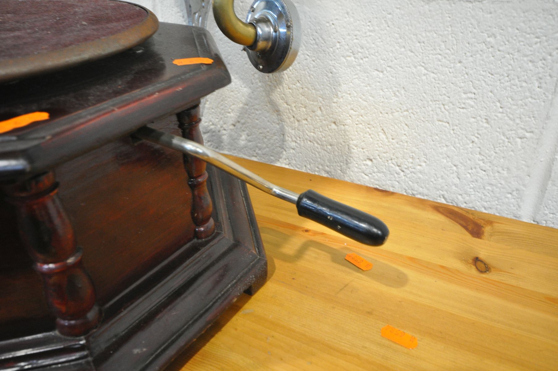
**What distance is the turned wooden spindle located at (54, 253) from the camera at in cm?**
45.8 cm.

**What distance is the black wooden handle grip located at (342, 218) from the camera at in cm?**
47.6 cm.

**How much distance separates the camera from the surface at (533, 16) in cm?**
64.7 cm.

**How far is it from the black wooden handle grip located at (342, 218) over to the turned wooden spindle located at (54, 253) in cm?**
22.1 cm.

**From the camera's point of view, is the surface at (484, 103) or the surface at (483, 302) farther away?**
The surface at (484, 103).

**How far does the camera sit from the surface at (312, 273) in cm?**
65.1 cm.

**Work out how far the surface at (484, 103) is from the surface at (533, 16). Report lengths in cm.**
10.9 cm.

